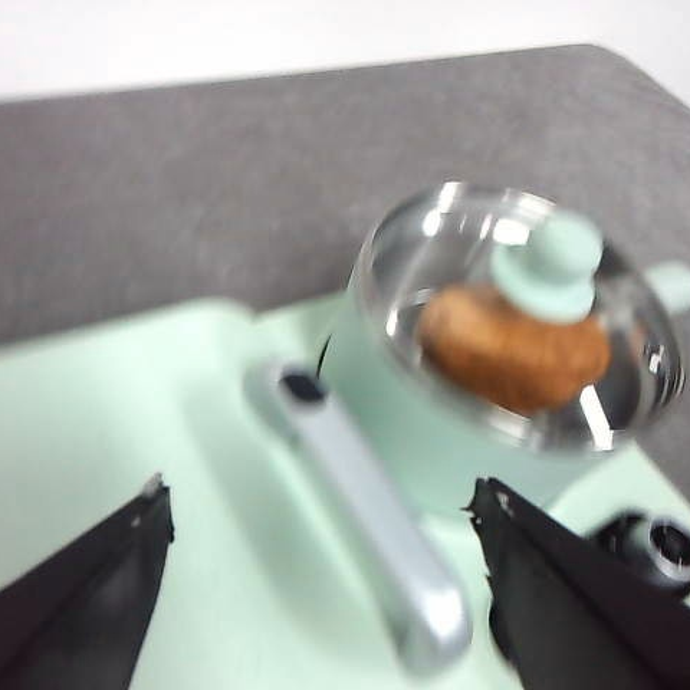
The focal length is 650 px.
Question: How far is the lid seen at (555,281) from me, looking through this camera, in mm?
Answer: 279mm

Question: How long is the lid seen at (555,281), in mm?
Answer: 155mm

